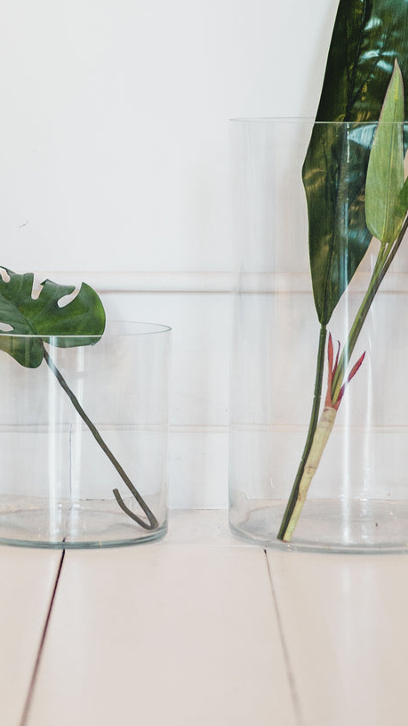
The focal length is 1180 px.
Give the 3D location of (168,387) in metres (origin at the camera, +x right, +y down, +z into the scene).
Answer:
(-0.03, 0.02, 1.05)

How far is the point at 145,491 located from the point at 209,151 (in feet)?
1.08

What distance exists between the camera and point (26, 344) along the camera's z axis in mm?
953

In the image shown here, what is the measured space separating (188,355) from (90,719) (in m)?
0.53

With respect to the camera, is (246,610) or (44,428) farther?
(44,428)

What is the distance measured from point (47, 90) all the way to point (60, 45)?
4 centimetres

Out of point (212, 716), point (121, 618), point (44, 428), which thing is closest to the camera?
point (212, 716)

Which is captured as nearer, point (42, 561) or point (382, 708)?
point (382, 708)

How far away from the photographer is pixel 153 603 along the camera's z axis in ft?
2.73

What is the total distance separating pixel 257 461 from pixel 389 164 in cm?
28

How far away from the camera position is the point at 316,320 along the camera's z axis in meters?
0.98

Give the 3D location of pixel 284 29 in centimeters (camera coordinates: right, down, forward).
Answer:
(7, -31, 109)

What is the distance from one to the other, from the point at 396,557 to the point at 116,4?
1.84 ft

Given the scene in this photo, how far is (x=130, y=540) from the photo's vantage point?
3.22 feet

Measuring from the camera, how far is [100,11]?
109 cm

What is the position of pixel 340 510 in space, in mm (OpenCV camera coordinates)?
(113, 121, 978)

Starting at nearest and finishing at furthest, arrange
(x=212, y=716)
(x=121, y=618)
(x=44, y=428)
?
(x=212, y=716) → (x=121, y=618) → (x=44, y=428)

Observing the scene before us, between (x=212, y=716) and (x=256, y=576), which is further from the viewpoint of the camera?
(x=256, y=576)

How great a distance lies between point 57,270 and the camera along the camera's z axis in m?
1.10

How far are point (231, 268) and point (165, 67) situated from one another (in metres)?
0.20

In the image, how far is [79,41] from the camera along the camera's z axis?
1092mm

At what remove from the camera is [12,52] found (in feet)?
3.58

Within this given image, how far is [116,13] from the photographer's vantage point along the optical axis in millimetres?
1090
